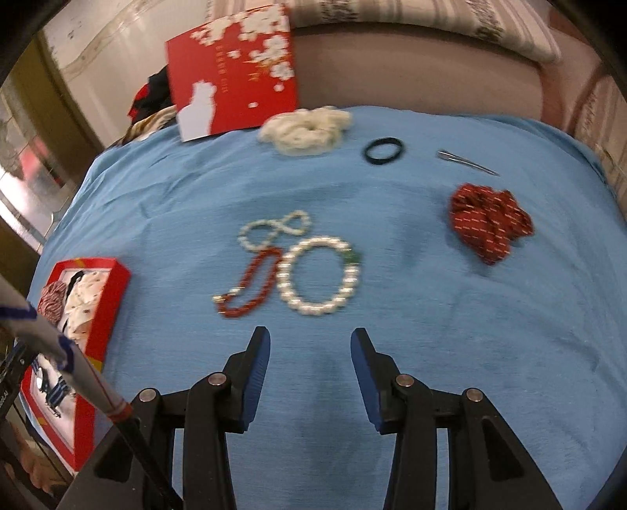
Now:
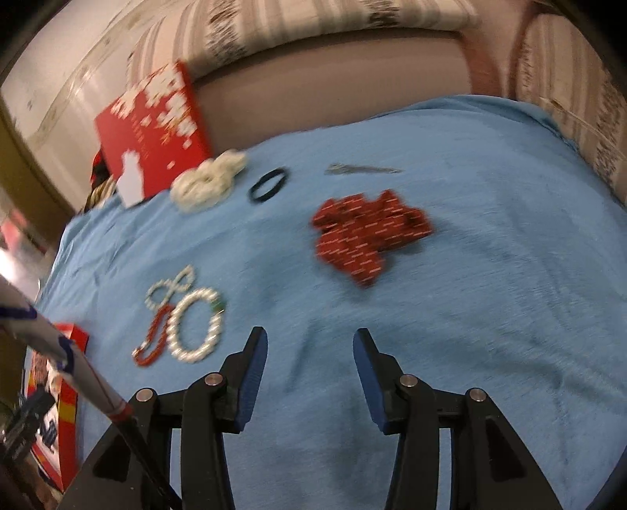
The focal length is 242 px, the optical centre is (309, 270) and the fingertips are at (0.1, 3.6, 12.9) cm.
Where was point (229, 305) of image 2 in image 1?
[365, 258]
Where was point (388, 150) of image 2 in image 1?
[484, 152]
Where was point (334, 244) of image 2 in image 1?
[478, 223]
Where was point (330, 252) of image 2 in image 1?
[475, 229]
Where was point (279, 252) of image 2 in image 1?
[413, 216]
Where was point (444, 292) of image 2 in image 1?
[549, 284]
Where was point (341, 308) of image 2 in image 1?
[475, 279]
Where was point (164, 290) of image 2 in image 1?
[267, 230]
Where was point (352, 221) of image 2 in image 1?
[493, 208]
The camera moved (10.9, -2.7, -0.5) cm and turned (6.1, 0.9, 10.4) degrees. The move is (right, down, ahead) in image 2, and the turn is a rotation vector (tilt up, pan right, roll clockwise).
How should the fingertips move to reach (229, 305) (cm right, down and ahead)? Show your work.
Match in image 1: (365, 258)
Lens distortion: small
With the camera's turn undone = (365, 258) rotated by (-6.1, -0.9, -10.4) degrees = (360, 274)
Disparity in x = 360 − 229 = 131 px
Pixels from centre = 360 − 309 = 51 px
Depth = (focal length × move right − pixels from centre × move ahead) ÷ disparity = (242 × 10.9 − 51 × (-0.5)) ÷ 131 = (2637.8 − (-25.5)) ÷ 131 = 2663.3 ÷ 131 = 20.3 cm
Right of the camera ≈ -7.1 cm
Down from the camera ≈ 3.1 cm
Offset = (right, down, depth) − fingertips = (-7.1, 3.1, 20.3) − (0.1, 3.6, 12.9) = (-7.2, -0.5, 7.4) cm
Is that point where the fingertips would close? no
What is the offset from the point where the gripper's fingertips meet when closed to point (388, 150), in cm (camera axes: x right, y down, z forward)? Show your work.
Match in image 1: (484, 152)
Lens distortion: too large to triangulate
Depth by eye ≈ 26.7 cm
Right of the camera ≈ 10.0 cm
Down from the camera ≈ -15.2 cm
Offset = (right, down, depth) − fingertips = (10.0, -15.2, 26.7) − (0.1, 3.6, 12.9) = (9.9, -18.8, 13.8) cm
Is that point where the fingertips would close? no
